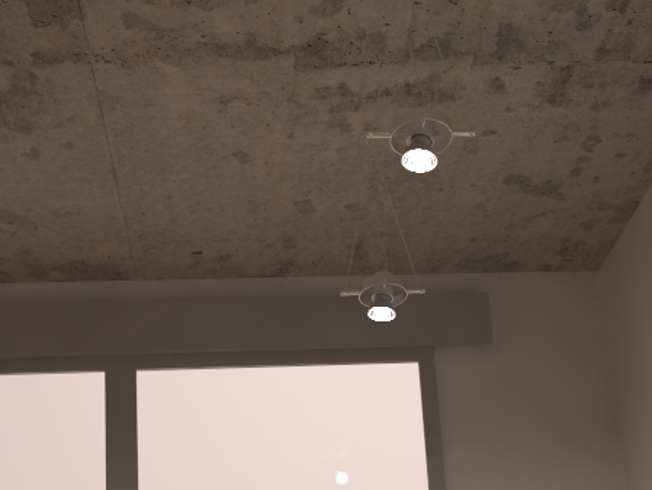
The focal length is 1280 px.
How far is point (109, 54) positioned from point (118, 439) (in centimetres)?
140

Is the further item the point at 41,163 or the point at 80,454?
the point at 80,454

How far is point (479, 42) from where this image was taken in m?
3.17

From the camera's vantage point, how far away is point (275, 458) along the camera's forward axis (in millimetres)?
4065

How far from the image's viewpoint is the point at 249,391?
4.16m

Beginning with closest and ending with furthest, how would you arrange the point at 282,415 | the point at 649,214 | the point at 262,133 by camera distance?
the point at 262,133 → the point at 649,214 → the point at 282,415

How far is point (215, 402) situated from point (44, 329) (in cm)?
59

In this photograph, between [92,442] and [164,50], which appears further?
[92,442]

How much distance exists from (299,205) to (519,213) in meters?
0.68

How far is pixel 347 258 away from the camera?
4233 millimetres

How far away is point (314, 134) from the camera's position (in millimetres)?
3519

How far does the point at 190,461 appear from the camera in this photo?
4.05 metres

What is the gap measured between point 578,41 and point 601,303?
141 cm

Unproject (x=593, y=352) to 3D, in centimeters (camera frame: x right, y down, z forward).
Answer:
(90, 36, 429)

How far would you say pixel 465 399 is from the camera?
13.8 feet

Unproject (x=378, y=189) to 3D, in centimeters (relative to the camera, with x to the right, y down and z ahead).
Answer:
(15, -16, 382)

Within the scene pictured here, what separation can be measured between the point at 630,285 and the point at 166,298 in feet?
4.96

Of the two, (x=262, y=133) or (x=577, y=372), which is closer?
(x=262, y=133)

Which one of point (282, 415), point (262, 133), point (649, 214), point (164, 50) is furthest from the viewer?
point (282, 415)

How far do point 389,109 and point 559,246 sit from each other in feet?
3.50

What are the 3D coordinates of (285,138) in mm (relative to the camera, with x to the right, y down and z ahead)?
(-106, -277, 3535)

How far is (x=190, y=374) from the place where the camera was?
417cm

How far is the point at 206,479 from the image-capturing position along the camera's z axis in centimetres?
402
